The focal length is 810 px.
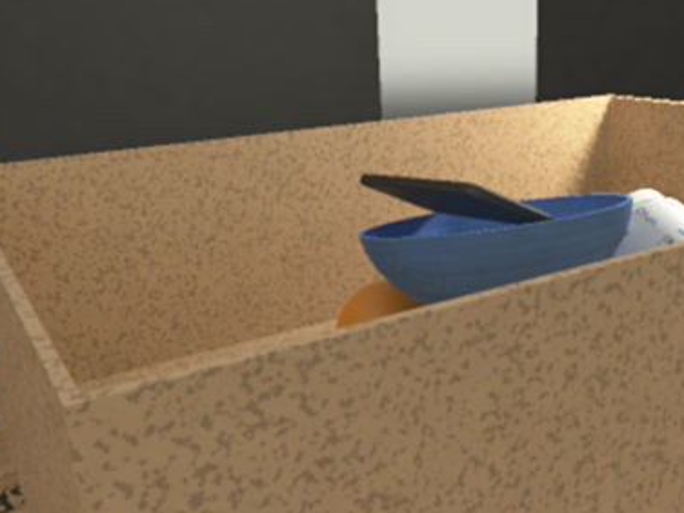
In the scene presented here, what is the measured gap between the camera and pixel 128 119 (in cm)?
99.5

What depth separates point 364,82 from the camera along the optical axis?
123.2 cm

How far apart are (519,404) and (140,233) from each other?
1.302 feet

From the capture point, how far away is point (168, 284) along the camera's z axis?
2.083 ft

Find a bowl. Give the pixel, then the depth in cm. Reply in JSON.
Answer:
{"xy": [495, 250], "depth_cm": 43.9}

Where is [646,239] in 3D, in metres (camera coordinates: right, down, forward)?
(0.214, -0.012, 0.553)

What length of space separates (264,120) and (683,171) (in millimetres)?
584

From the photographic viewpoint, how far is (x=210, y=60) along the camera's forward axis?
1.05 metres

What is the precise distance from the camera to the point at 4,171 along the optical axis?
0.56m

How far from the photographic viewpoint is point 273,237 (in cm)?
66.6

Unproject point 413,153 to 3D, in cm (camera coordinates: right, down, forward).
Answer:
(6.3, -9.1, 71.0)

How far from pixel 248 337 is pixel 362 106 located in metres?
0.64

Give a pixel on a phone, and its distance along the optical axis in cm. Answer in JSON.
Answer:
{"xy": [455, 197], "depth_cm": 47.8}

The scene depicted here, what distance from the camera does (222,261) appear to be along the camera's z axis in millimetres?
651

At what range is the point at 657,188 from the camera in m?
0.77
